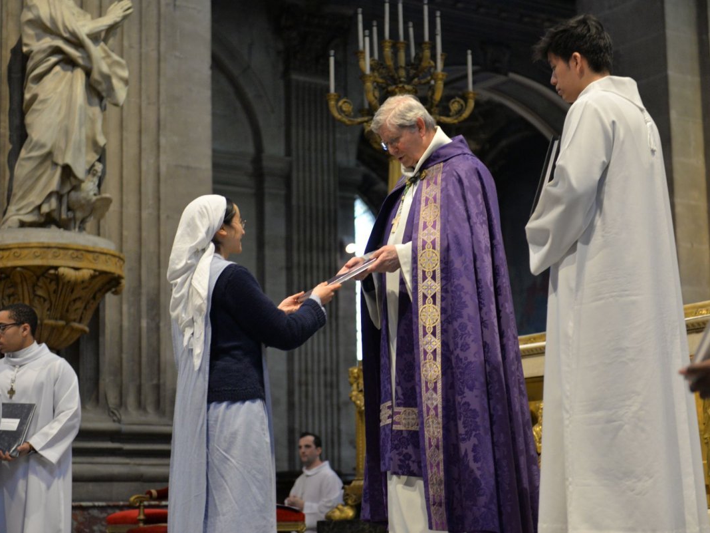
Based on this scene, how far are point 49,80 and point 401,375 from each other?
3706 millimetres

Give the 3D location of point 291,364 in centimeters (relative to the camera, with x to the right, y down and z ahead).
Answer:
(-79, 122, 1458)

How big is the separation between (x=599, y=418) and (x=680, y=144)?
24.6ft

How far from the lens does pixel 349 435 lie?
14782 mm

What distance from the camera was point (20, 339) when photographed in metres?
6.22

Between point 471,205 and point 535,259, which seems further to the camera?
point 471,205

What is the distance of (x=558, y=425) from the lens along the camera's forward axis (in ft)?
11.7

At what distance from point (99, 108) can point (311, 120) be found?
7935mm

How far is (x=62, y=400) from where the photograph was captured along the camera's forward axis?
6224 mm

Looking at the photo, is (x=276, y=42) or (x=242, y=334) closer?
(x=242, y=334)

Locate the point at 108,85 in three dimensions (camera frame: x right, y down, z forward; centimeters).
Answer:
(-153, -112, 727)

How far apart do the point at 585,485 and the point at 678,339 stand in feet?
1.77

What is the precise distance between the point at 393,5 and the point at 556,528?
12.9m

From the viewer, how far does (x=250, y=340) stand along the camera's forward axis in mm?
4417

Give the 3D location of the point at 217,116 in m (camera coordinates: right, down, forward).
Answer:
(-1.76, -1.91, 14.96)

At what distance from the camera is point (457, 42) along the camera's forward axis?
55.3 ft

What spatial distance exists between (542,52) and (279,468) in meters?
11.1

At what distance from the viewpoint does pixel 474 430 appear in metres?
4.15

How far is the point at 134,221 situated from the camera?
7715 millimetres

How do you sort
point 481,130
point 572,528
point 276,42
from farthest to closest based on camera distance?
point 481,130 → point 276,42 → point 572,528

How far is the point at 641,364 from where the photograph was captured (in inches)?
136

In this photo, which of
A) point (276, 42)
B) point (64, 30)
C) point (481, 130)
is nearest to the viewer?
point (64, 30)

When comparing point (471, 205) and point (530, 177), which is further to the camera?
point (530, 177)
